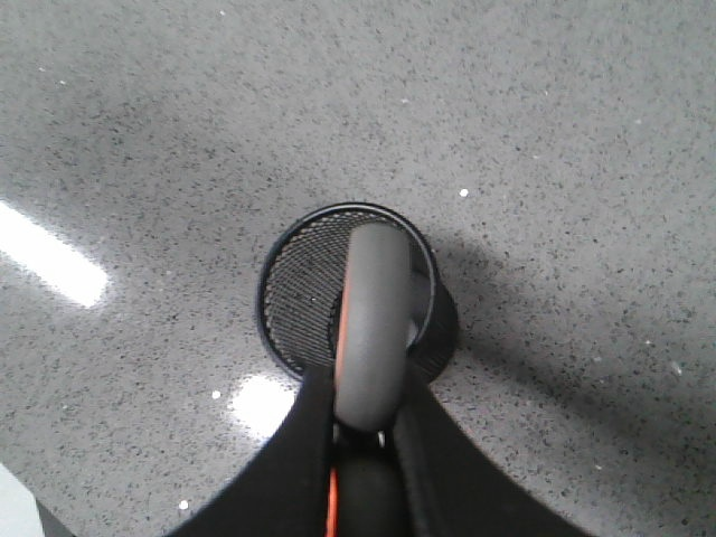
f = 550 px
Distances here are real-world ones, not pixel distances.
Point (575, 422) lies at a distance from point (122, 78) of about 17.0 inches.
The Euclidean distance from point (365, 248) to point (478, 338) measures 9.7 inches.
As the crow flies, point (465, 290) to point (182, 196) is 8.7 inches.
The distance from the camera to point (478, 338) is 12.6 inches.
